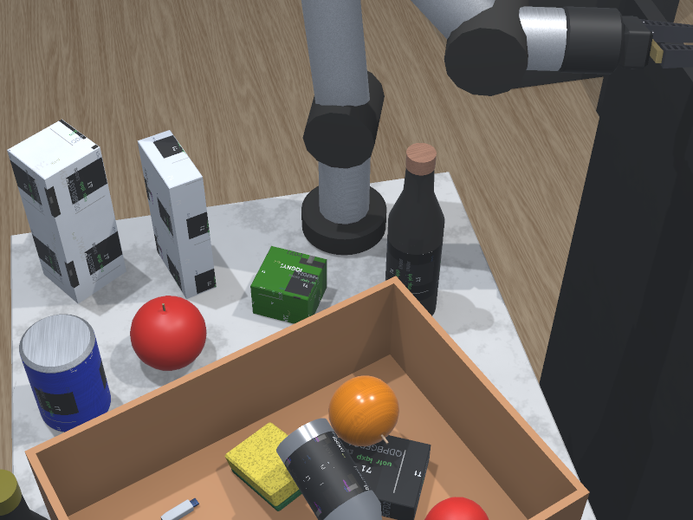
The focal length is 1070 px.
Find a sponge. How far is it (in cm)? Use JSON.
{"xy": [264, 467], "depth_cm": 102.8}
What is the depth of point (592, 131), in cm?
282.5
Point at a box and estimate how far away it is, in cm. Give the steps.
Position in the image: (68, 209)
Edges: (28, 224), (110, 199)
Apparent span = √((110 − 28)² + (224 − 199)²) = 86 px
True span ≈ 9.7 cm
Depth = focal length × true span ÷ apparent span = 1070 × 9.7 ÷ 86 = 120.7 cm
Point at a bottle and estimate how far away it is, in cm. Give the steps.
Position in the image: (417, 229)
Edges: (388, 227), (443, 230)
Apparent span = √((443 − 388)² + (230 − 227)²) = 55 px
True span ≈ 5.7 cm
Depth = focal length × true span ÷ apparent span = 1070 × 5.7 ÷ 55 = 110.9 cm
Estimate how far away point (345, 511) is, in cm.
94.0
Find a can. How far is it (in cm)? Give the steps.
Position in the image: (65, 371)
Edges: (29, 383), (101, 359)
Apparent span = √((101 − 29)² + (383 − 359)²) = 76 px
True span ≈ 7.2 cm
Depth = focal length × true span ÷ apparent span = 1070 × 7.2 ÷ 76 = 101.4 cm
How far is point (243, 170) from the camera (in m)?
2.71
